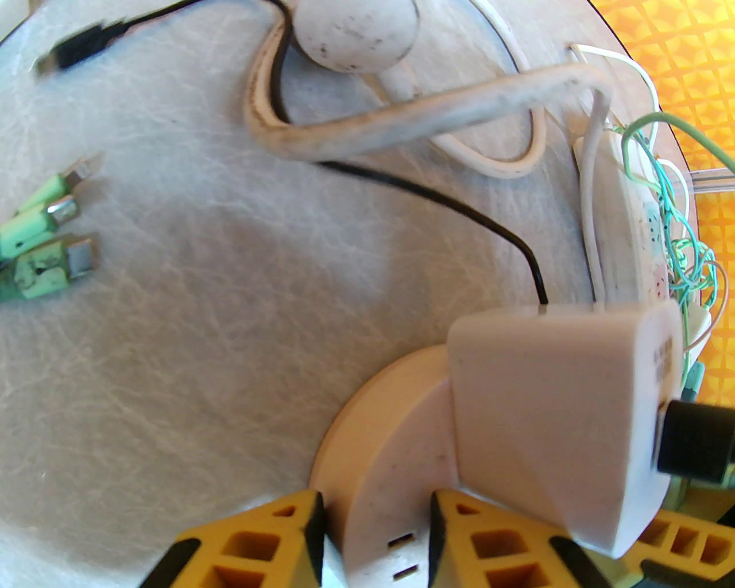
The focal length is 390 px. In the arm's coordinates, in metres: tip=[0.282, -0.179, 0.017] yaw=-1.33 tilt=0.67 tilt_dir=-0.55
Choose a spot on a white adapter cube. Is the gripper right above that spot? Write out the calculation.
White adapter cube: at (560, 393)
Spot straight below the gripper: (343, 484)
Gap right in the image ≈ 0.022 m
Gap up in the image ≈ 0.030 m
Image right, in the arm's axes = (cos(yaw), sin(yaw)) = (cos(-1.33), sin(-1.33)) = (0.238, -0.971)
Image up, in the arm's axes = (-sin(yaw), cos(yaw)) = (0.971, 0.238)
Move = gap right * image right + gap up * image up = 0.022 * (0.238, -0.971) + 0.030 * (0.971, 0.238) = (0.034, -0.014) m
Target = tip + move = (0.282, -0.179) + (0.034, -0.014) = (0.316, -0.193) m
Distance to move = sqrt(0.034^2 + (-0.014)^2) = 0.037 m
Lined up (within 0.02 m)? 0.037 >= 0.02, so no
